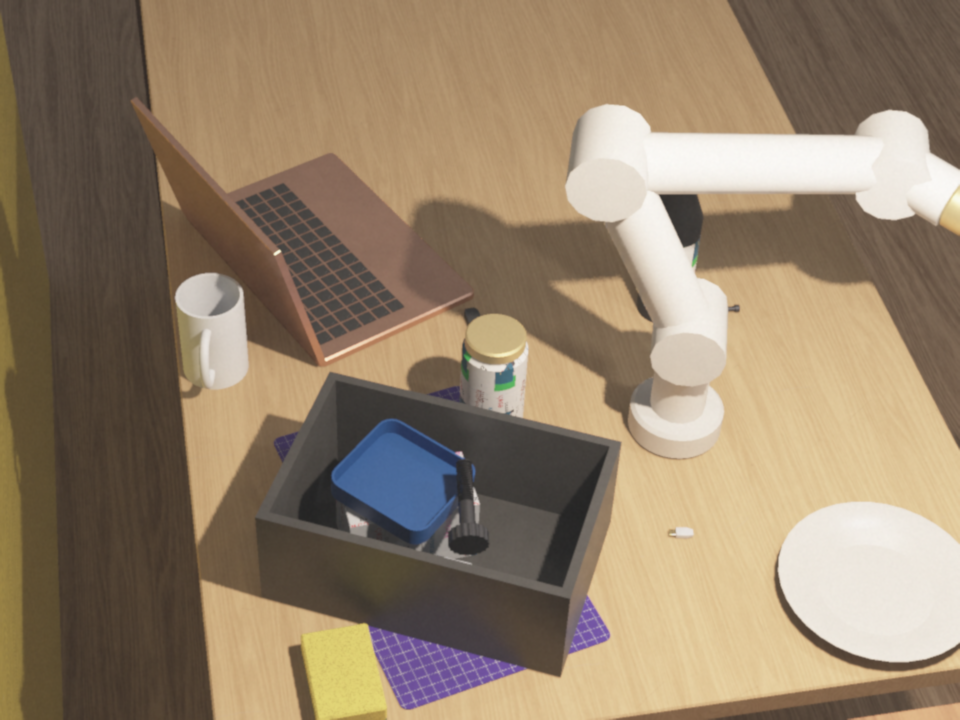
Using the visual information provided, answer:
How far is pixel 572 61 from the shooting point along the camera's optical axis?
2.36 meters

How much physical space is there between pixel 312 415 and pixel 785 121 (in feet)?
2.87

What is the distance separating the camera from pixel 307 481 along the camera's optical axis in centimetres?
173.7

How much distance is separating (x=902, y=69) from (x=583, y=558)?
2416mm

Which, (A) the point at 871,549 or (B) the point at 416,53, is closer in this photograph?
(A) the point at 871,549

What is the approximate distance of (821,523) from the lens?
5.843 feet

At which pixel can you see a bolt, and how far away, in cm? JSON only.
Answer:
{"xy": [467, 528], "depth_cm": 162.5}

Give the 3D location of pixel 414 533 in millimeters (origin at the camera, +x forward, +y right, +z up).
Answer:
(1644, -61, -162)

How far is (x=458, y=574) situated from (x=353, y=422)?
259 millimetres

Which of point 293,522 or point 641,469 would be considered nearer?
point 293,522

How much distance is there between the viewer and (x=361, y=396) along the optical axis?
5.765ft

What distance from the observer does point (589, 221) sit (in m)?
2.13

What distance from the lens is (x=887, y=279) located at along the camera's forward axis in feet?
10.70

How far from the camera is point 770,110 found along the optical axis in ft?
7.55

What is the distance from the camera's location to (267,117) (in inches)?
88.58

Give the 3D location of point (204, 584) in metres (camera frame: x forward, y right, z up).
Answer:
(1.718, -0.268, -0.219)

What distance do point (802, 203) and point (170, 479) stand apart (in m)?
1.19

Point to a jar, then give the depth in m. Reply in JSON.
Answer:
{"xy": [494, 364], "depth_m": 1.770}

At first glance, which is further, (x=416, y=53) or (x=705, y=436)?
(x=416, y=53)
